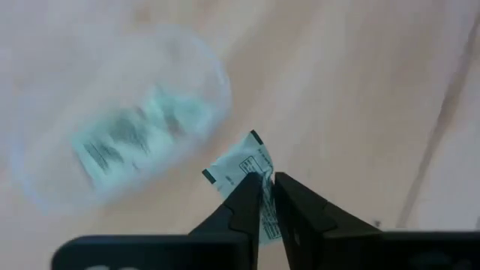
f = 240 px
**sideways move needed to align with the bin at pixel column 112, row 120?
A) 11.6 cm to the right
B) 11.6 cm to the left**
B

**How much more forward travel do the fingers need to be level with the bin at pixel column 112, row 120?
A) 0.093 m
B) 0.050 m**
A

